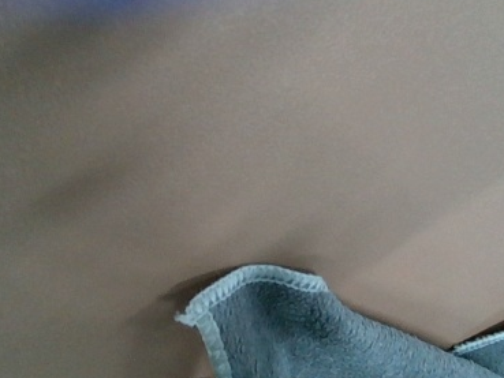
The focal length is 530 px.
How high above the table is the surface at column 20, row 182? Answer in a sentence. Measured up from the table, the surface at column 20, row 182 is at 0 mm.
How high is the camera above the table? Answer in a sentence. The camera is 110 mm above the table.
